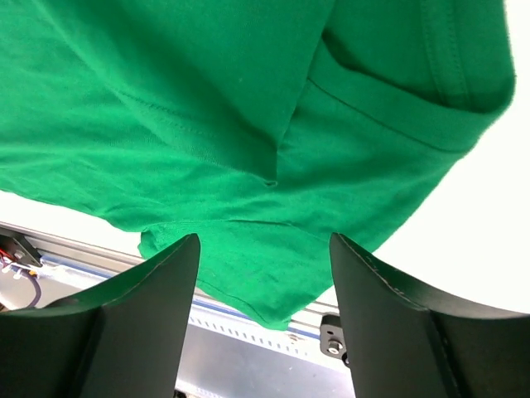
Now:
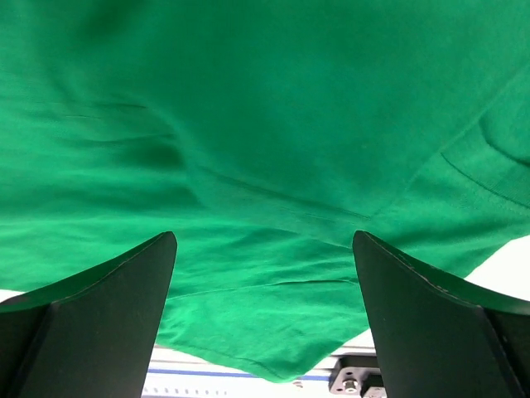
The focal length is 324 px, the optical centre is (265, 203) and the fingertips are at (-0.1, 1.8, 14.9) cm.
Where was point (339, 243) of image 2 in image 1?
[260, 180]
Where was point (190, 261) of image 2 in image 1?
[162, 192]
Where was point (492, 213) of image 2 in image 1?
[390, 150]
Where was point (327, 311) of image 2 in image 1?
[287, 257]
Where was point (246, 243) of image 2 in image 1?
[192, 177]
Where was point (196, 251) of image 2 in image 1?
[163, 183]
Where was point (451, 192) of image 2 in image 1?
[343, 126]
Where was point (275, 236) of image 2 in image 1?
[210, 171]
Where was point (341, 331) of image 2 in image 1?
[309, 282]
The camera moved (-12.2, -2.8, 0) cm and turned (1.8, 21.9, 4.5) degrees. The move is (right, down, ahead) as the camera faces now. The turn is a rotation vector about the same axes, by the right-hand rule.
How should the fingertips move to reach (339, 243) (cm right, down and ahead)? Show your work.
Same point in image 1: (260, 180)
Lens distortion: small
Without the rotation = (260, 180) rotated by (-1.8, -21.9, -4.5) degrees = (128, 194)
Disparity in x = 128 - 339 = -211 px
Pixels from centre = 128 - 265 = -137 px
Depth = (focal length * move right - pixels from centre * move ahead) / disparity = (324 * (-12.2) - (-137) * 0) / (-211) = (-3952.8 - 0) / (-211) = -3952.8 / (-211) = 18.7 cm
Right of the camera = (x - centre x) * depth / focal length = (339 - 265) * 18.7 / 324 = 4.3 cm
Down from the camera = (y - centre y) * depth / focal length = (243 - 203) * 18.7 / 324 = 2.3 cm
Offset = (right, down, depth) - fingertips = (4.3, 2.3, 18.7) - (-0.1, 1.8, 14.9) = (4.4, 0.5, 3.8) cm
Would closing now pinch that exact spot? no
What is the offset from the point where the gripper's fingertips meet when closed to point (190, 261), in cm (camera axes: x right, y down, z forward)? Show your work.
Same point in image 1: (162, 192)
Lens distortion: small
Without the rotation = (162, 192) rotated by (-1.8, -21.9, -4.5) degrees = (-3, 217)
Disparity in x = -3 - 190 = -193 px
Pixels from centre = -3 - 265 = -268 px
Depth = (focal length * move right - pixels from centre * move ahead) / disparity = (324 * (-12.2) - (-268) * 0) / (-193) = (-3952.8 - 0) / (-193) = -3952.8 / (-193) = 20.5 cm
Right of the camera = (x - centre x) * depth / focal length = (190 - 265) * 20.5 / 324 = -4.7 cm
Down from the camera = (y - centre y) * depth / focal length = (261 - 203) * 20.5 / 324 = 3.7 cm
Offset = (right, down, depth) - fingertips = (-4.7, 3.7, 20.5) - (-0.1, 1.8, 14.9) = (-4.6, 1.9, 5.6) cm
Would closing now pinch that exact spot? no
